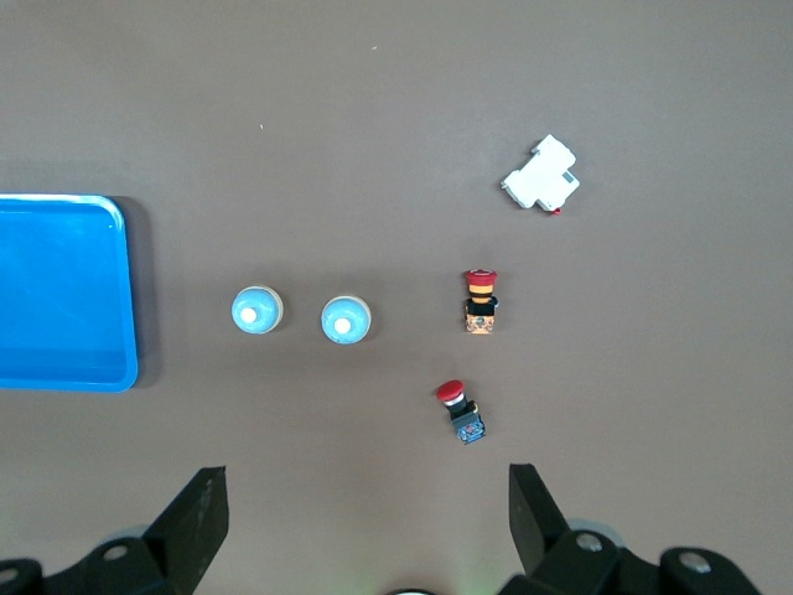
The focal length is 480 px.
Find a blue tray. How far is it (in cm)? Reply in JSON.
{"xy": [67, 325], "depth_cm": 66.3}
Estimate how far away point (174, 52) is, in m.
0.587
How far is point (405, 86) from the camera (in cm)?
57.6
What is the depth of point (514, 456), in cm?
65.9
